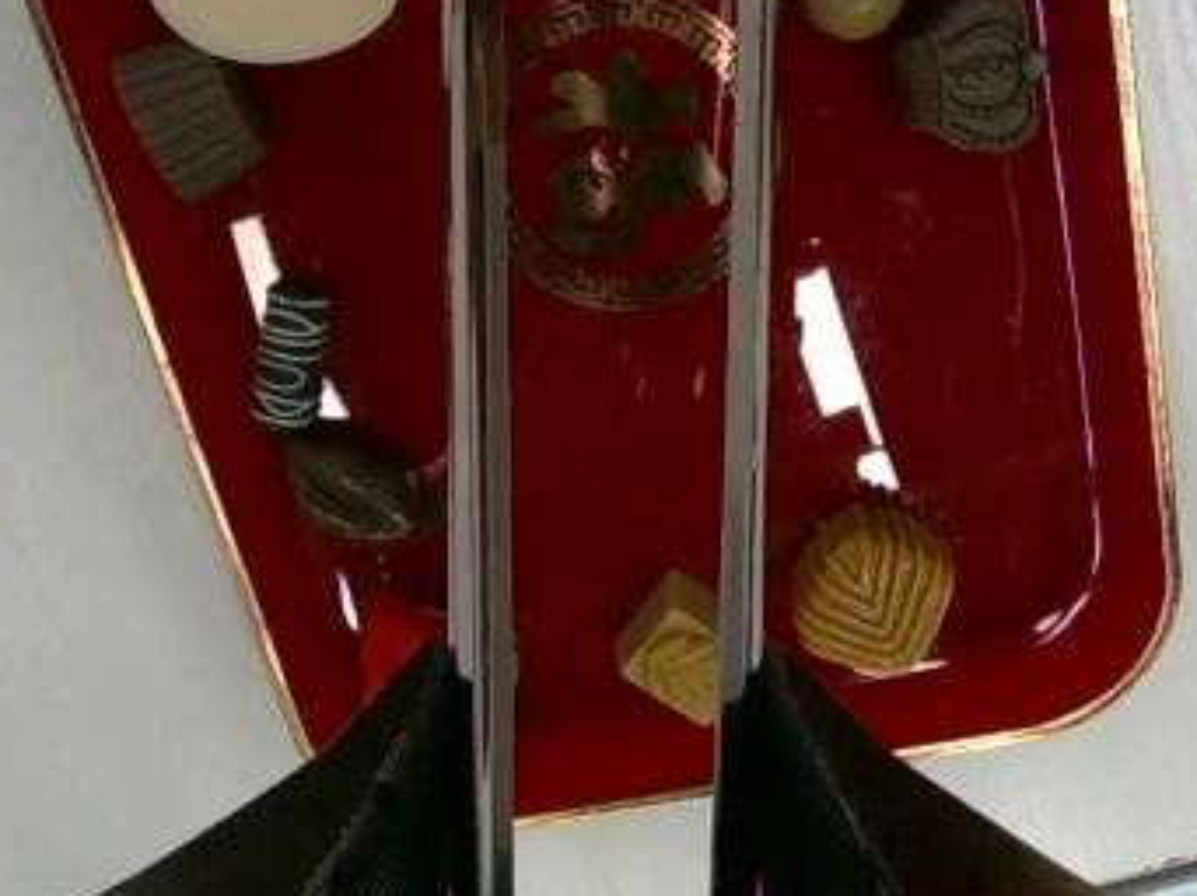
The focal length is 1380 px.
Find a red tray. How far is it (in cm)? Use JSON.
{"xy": [985, 274], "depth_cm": 24.3}
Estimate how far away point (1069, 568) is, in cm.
26.3
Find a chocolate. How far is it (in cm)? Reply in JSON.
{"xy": [967, 64], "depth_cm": 21.8}
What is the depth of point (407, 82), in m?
0.23
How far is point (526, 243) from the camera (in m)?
0.24
